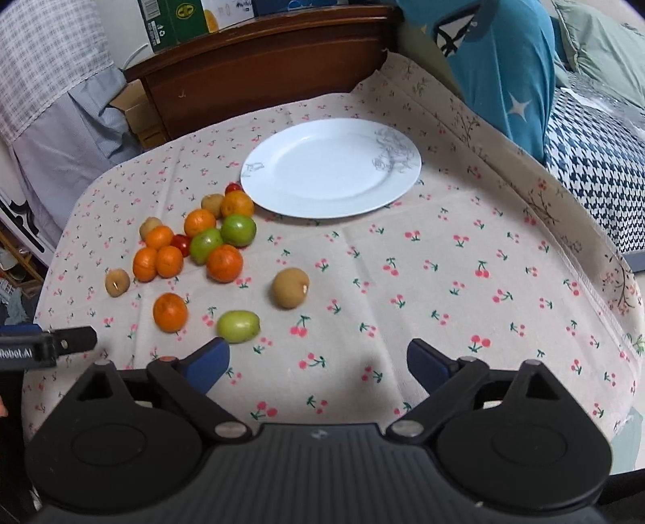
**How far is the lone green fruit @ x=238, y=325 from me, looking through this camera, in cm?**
About 20 cm.

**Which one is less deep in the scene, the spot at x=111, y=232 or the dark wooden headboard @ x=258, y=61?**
The spot at x=111, y=232.

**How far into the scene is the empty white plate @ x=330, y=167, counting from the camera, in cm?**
About 33 cm.

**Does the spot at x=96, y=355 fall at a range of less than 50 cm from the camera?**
Yes.

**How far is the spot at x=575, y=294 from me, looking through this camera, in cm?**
About 18 cm.

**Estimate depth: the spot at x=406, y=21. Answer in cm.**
About 33 cm.

